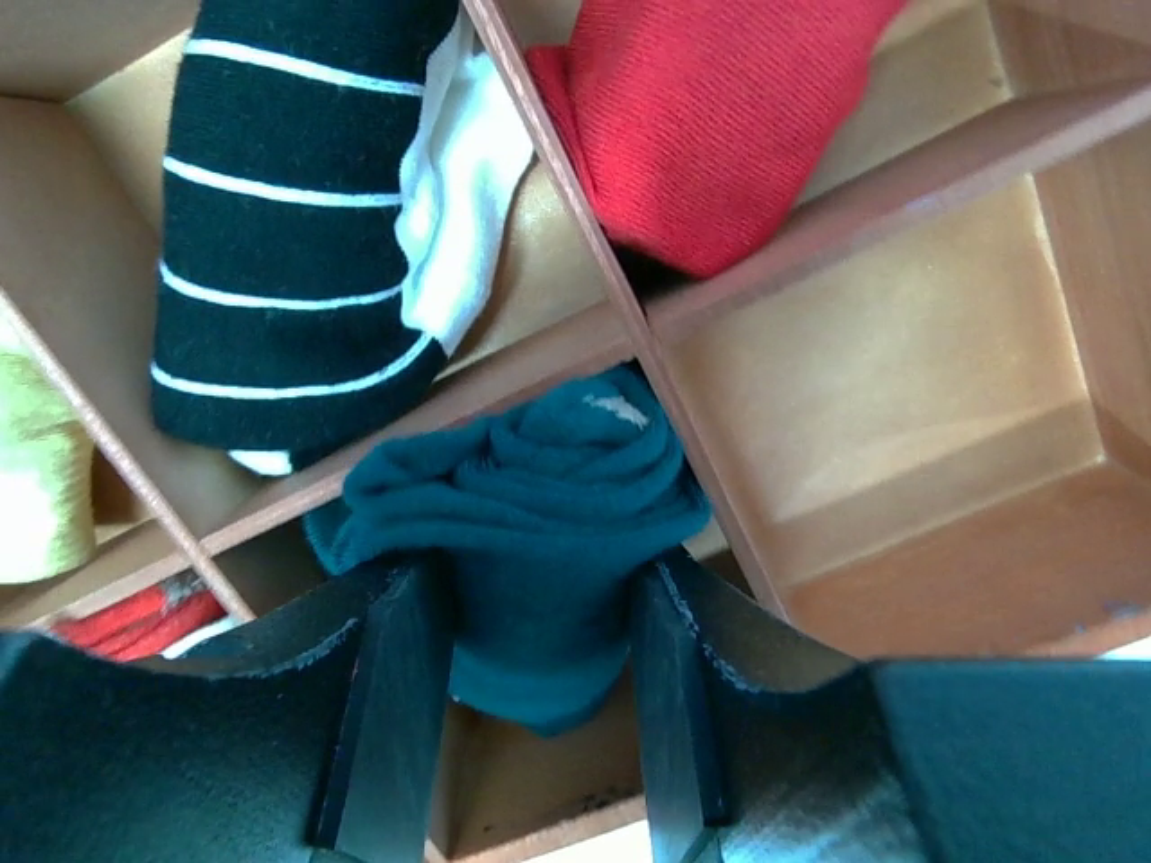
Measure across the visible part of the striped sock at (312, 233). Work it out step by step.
Physical size ≈ 5.5 cm
Opposite edges: (166, 226), (496, 243)
Size in the image = √((496 - 166)² + (243 - 226)²) = 330 px
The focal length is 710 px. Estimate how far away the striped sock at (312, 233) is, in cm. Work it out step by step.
Distance from the camera = focal length × physical size / size in the image = 710 × 5.5 / 330 = 11.8 cm
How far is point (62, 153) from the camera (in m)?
0.128
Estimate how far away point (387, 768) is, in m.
0.088
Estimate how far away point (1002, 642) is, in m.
0.131
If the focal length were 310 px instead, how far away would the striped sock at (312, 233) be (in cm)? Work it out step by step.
Distance from the camera = focal length × physical size / size in the image = 310 × 5.5 / 330 = 5.2 cm
